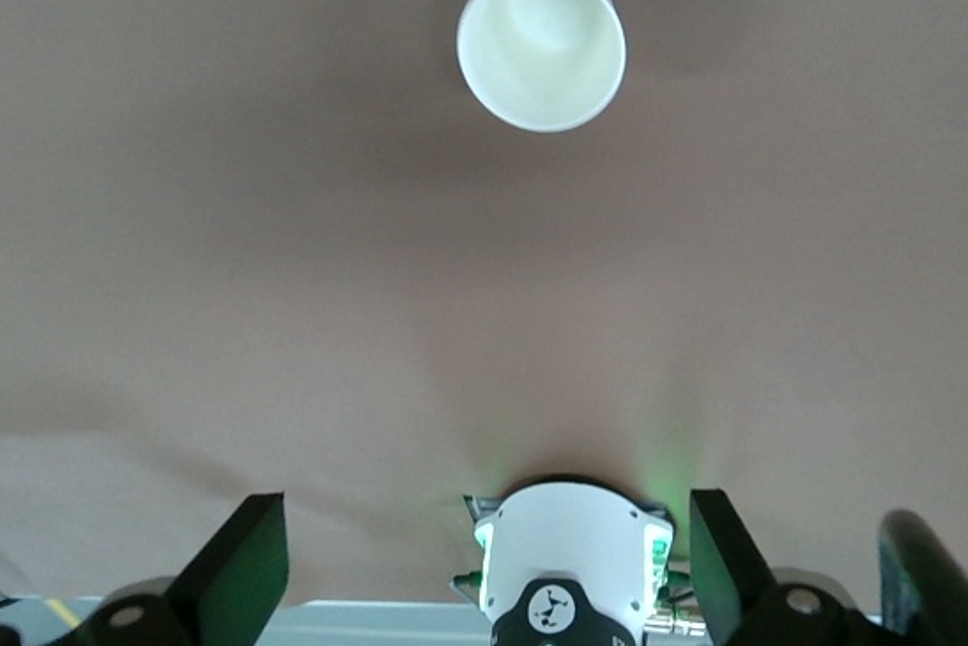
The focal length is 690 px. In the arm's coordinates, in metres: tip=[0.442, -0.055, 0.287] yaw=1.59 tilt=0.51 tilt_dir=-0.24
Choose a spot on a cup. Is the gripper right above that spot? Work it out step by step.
Cup: at (542, 46)
Where the gripper would land: (565, 134)
Gap right in the image ≈ -0.020 m
Gap up in the image ≈ 0.018 m
Image right, in the arm's axes = (cos(yaw), sin(yaw)) = (cos(1.59), sin(1.59)) = (-0.019, 1.000)
Image up, in the arm's axes = (-sin(yaw), cos(yaw)) = (-1.000, -0.019)
Move = gap right × image right + gap up × image up = -0.020 × (-0.019, 1.000) + 0.018 × (-1.000, -0.019) = (-0.018, -0.020) m
New position = tip + move = (0.442, -0.055) + (-0.018, -0.020) = (0.424, -0.075) m
Length of the move = √((-0.018)² + (-0.020)²) = 0.027 m
Lined up (within 0.02 m)? 0.027 ≥ 0.02, so no
